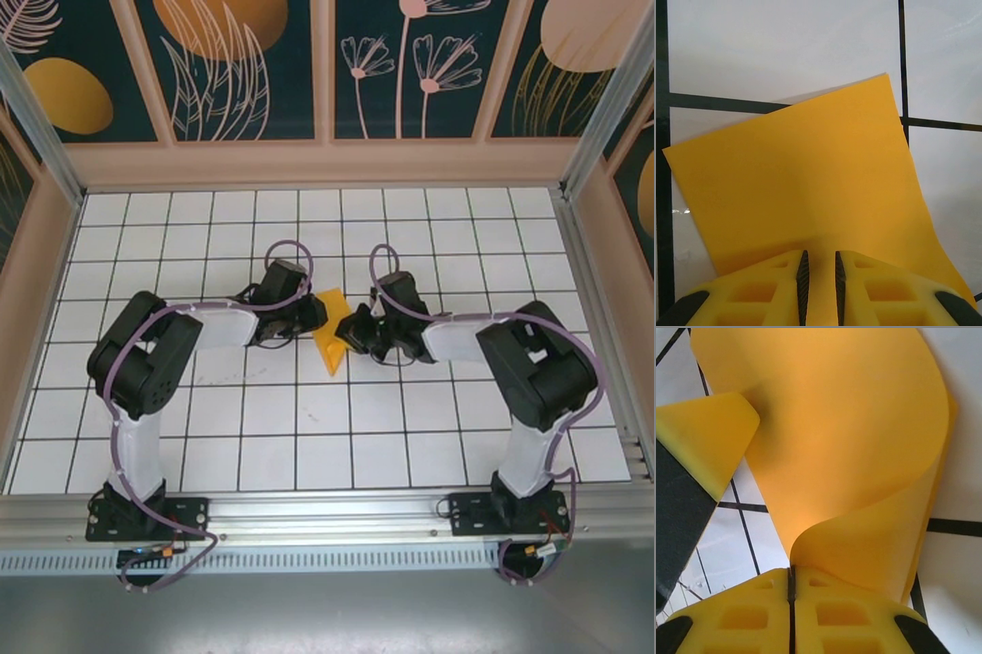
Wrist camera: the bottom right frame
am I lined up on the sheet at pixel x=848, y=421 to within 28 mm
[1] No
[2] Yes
1
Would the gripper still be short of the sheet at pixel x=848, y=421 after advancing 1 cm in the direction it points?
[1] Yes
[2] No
1
